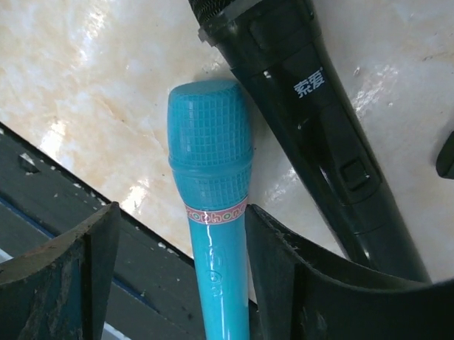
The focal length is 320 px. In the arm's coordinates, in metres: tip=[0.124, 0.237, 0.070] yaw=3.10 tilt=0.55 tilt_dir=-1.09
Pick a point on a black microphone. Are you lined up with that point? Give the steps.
Black microphone: at (313, 133)
Where the gripper would land: (192, 193)
Offset right in the picture ≈ 0.054 m
Offset up in the picture ≈ 0.036 m
Picture right, in the arm's axes = (cos(yaw), sin(yaw)) = (cos(3.10), sin(3.10)) = (-0.999, 0.042)
Picture up, in the arm's axes = (-sin(yaw), cos(yaw)) = (-0.042, -0.999)
Move = offset right × picture right + offset up × picture up = 0.054 × (-0.999, 0.042) + 0.036 × (-0.042, -0.999) = (-0.055, -0.034) m
Target = tip + move = (0.124, 0.237) + (-0.055, -0.034) = (0.069, 0.203) m
Distance to move = √((-0.055)² + (-0.034)²) = 0.065 m
Lined up (within 0.02 m)? 0.065 ≥ 0.02, so no
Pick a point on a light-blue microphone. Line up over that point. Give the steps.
Light-blue microphone: at (210, 148)
Where the gripper would land: (192, 193)
Offset right in the picture ≈ 0.009 m
Offset up in the picture ≈ 0.025 m
Picture right, in the arm's axes = (cos(yaw), sin(yaw)) = (cos(3.10), sin(3.10)) = (-0.999, 0.042)
Picture up, in the arm's axes = (-sin(yaw), cos(yaw)) = (-0.042, -0.999)
Move = offset right × picture right + offset up × picture up = 0.009 × (-0.999, 0.042) + 0.025 × (-0.042, -0.999) = (-0.010, -0.025) m
Target = tip + move = (0.124, 0.237) + (-0.010, -0.025) = (0.114, 0.212) m
Distance to move = √((-0.010)² + (-0.025)²) = 0.027 m
Already lined up (within 0.02 m)? 0.027 ≥ 0.02, so no
